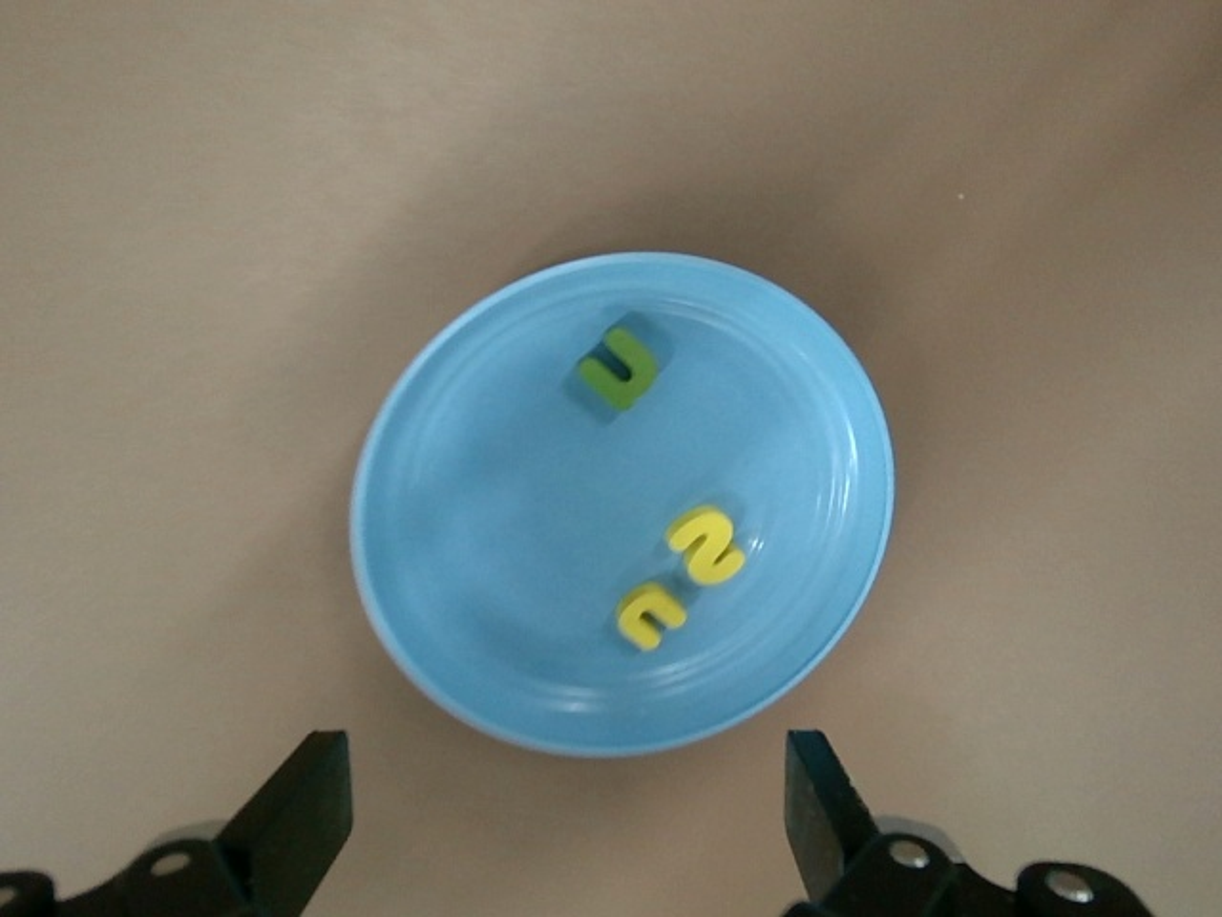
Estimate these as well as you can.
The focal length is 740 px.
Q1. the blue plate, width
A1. 19.5 centimetres

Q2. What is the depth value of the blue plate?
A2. 27.7 centimetres

